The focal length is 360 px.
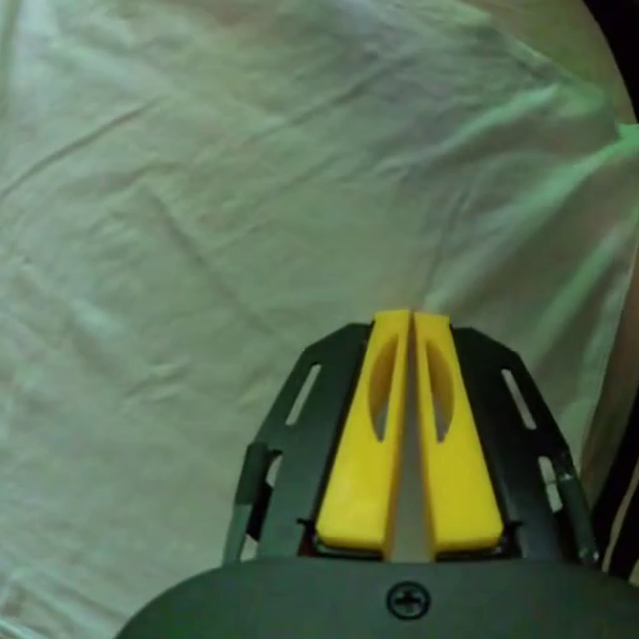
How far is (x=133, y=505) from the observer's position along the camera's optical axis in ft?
0.567

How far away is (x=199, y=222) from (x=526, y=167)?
196mm

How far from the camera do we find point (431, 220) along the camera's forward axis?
0.187 m

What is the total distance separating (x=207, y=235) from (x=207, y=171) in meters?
0.034

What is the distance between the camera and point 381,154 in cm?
18.6

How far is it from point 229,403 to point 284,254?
0.254ft

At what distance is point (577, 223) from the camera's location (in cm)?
19.4

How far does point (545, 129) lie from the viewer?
19.5cm

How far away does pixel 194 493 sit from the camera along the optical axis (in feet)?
0.574

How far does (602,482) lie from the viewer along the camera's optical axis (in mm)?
196

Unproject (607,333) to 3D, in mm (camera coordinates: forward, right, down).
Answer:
(191, 191, 10)

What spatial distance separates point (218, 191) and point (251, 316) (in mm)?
66

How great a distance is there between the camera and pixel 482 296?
0.188 meters

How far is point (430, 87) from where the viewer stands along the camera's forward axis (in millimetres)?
189

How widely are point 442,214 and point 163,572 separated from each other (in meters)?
0.256

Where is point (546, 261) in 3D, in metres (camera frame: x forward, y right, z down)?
(0.192, 0.138, -0.037)

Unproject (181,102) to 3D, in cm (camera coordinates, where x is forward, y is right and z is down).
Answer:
(18.0, -8.3, -11.8)

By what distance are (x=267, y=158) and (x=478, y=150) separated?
0.405 ft
